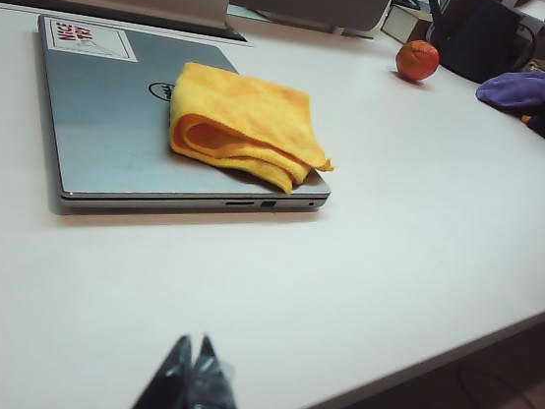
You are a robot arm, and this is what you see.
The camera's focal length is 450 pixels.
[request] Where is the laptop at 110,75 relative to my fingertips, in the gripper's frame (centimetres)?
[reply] left: 12.3, then down: 5.0, then forward: 37.5
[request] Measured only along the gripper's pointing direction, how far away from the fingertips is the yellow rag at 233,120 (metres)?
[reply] 0.289
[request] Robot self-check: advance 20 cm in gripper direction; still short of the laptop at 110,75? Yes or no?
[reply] Yes.
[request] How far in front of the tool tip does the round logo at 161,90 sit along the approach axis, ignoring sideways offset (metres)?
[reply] 0.376
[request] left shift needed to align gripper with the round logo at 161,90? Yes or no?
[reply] Yes.
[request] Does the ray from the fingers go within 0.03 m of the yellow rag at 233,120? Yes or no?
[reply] No.
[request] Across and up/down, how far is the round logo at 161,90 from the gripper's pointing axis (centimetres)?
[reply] left: 7.3, then down: 6.7
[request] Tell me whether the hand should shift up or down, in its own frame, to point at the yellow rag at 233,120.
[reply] down
